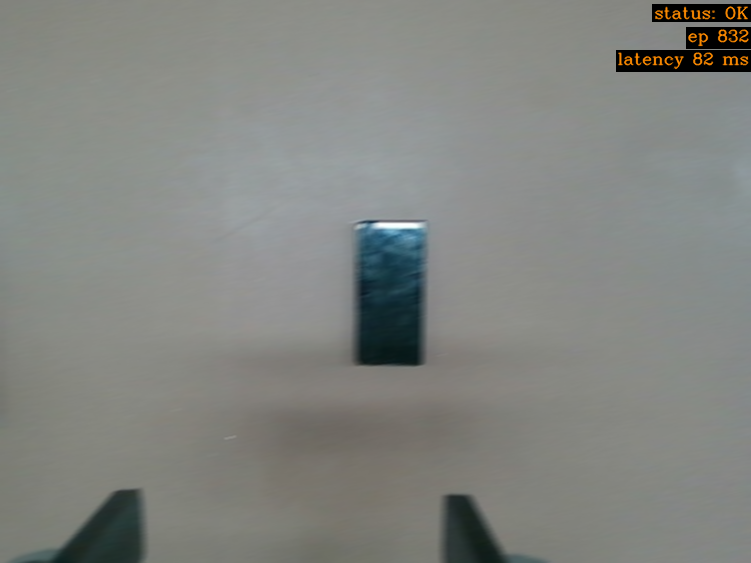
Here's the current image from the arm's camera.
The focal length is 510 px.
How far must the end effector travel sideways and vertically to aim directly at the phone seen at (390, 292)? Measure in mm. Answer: right by 79 millimeters / up by 43 millimeters
